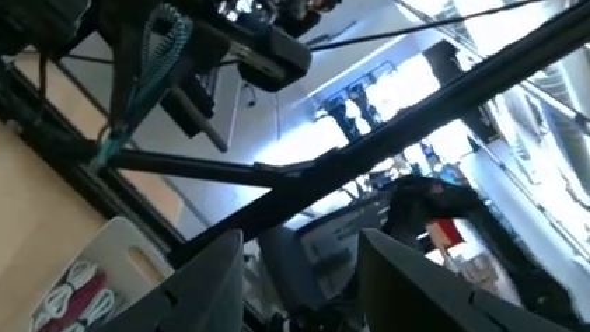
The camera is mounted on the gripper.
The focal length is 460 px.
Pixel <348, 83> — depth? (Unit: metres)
4.704 metres
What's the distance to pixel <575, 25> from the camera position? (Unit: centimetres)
50.0 centimetres
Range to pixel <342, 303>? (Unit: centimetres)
74.6 centimetres
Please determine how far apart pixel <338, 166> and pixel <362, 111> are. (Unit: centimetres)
424.8 centimetres
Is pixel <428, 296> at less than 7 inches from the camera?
yes
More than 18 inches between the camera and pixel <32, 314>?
no
